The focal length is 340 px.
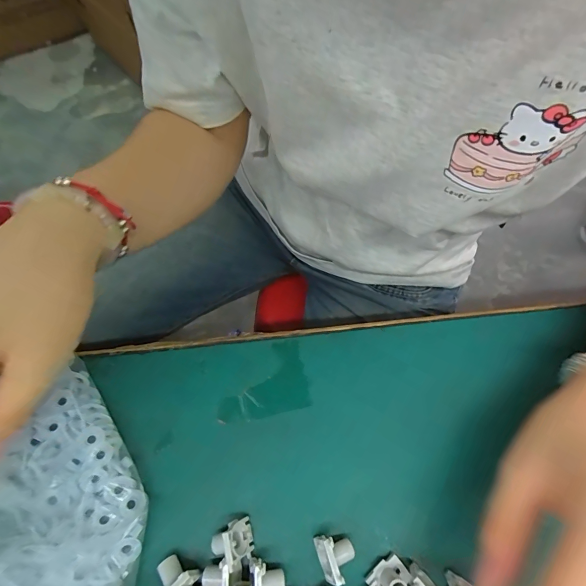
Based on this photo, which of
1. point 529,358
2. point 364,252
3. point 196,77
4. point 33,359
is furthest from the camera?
point 364,252

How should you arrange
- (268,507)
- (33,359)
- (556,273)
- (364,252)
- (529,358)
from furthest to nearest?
(556,273), (364,252), (529,358), (268,507), (33,359)

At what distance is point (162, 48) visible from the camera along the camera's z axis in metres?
0.254

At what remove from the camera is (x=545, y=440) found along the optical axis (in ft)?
0.495

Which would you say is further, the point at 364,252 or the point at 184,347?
the point at 364,252

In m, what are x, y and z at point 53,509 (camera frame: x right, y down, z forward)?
(-0.129, 0.117, 0.184)

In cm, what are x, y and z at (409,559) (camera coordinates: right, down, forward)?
(6.3, 14.5, 17.4)

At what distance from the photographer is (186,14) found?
0.236 metres

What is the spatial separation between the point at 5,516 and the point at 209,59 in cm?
31.1

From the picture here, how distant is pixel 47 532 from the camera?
180mm

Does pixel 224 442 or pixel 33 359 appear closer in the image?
pixel 33 359

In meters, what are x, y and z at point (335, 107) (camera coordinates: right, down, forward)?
(0.031, -0.130, 0.249)

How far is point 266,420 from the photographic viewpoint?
0.676 feet

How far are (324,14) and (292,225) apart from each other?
8.29 inches

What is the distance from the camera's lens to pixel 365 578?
0.171m

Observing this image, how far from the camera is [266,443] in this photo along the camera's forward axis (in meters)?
0.201

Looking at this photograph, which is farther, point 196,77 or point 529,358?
point 196,77

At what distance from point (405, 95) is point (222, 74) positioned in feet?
0.449

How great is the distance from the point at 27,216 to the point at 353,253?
27.9 centimetres

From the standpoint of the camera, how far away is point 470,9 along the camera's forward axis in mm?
179

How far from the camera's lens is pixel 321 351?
0.224 metres

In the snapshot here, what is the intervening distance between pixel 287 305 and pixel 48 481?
1.257ft

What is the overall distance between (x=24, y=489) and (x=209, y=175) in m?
0.250
